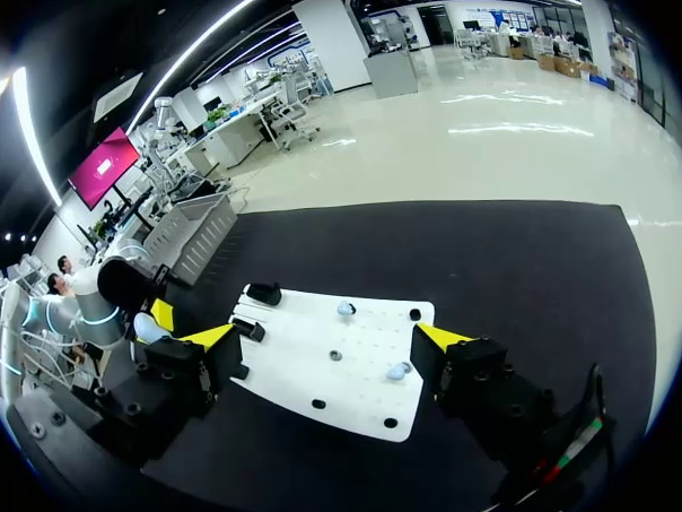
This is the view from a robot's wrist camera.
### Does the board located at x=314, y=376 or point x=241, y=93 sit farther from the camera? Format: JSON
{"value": "point x=241, y=93"}

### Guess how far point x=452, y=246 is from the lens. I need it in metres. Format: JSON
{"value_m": 0.30}

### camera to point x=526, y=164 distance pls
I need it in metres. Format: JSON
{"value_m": 1.28}

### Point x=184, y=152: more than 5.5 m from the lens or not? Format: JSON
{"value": false}

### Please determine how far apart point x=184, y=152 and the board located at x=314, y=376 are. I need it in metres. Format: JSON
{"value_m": 4.55}

